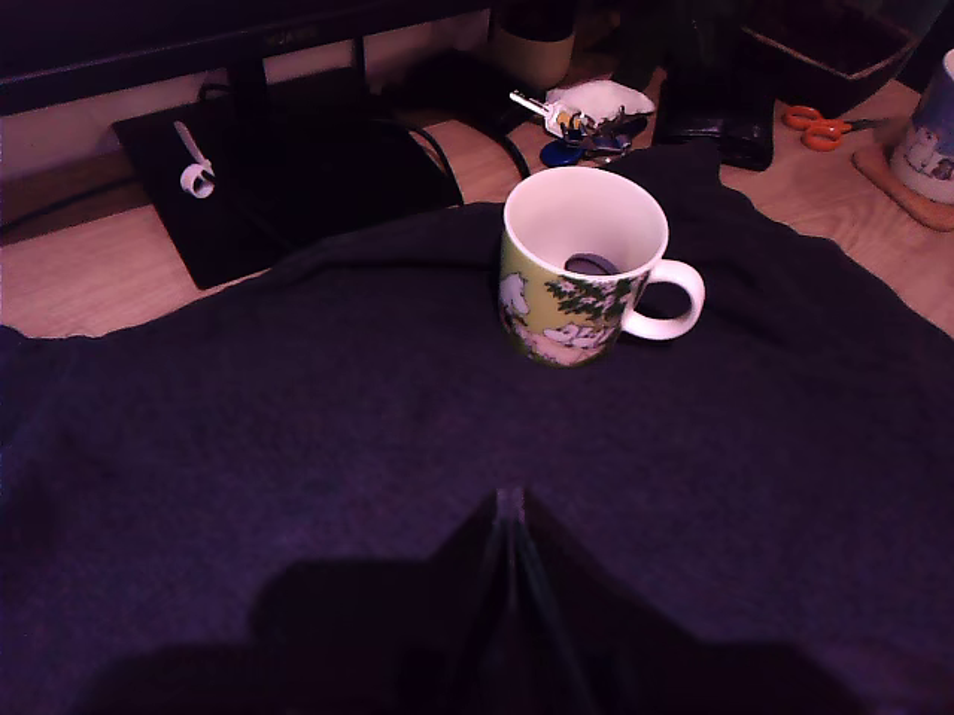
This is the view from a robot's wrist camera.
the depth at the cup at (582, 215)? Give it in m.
About 0.370 m.
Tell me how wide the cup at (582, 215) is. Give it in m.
About 0.087 m.
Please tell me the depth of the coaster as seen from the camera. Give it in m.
About 0.522 m.
